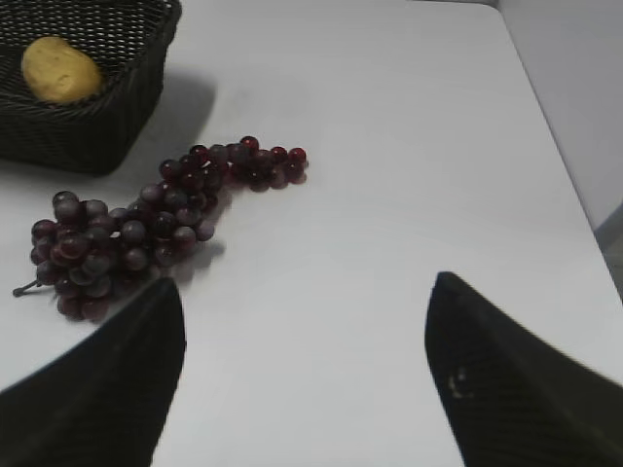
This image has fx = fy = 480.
Operator: Give me the range from the camera to pixel x=538, y=242.
(A) 17.3 in
(B) 30.5 in
(C) 53.8 in
(D) 9.8 in
Robot: A
Operator: Give me the range from the camera to pixel x=535, y=181.
(A) 10.8 in
(B) 19.1 in
(C) 59.8 in
(D) 33.8 in
Robot: B
Operator: Give me the range from the camera to pixel x=240, y=197.
(A) 9.8 in
(B) 17.8 in
(C) 32.6 in
(D) 59.6 in
Robot: B
Operator: Give me the range from the camera to pixel x=39, y=418.
(A) 4.3 in
(B) 12.1 in
(C) 7.2 in
(D) 2.6 in
Robot: D
Operator: Give me the range from the camera to pixel x=396, y=118.
(A) 30.2 in
(B) 21.0 in
Robot: B
Operator: Give me the range from the camera to pixel x=300, y=22.
(A) 25.3 in
(B) 16.5 in
(C) 10.8 in
(D) 7.1 in
Robot: A
Operator: please estimate depth for pixel x=608, y=238
(A) 33.5 in
(B) 17.8 in
Robot: B
